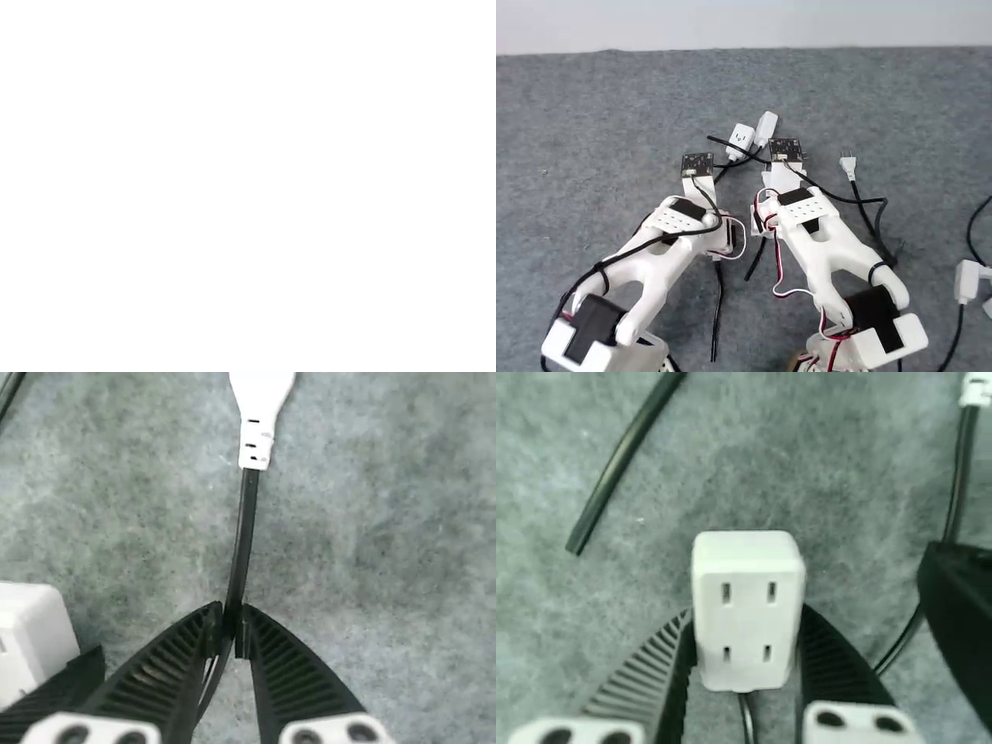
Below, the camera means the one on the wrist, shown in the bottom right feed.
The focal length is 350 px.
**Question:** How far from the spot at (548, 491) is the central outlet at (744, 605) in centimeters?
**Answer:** 7.1 cm.

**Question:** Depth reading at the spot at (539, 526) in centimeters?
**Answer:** 11.2 cm.

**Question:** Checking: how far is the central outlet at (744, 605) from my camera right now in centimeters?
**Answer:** 9.7 cm.

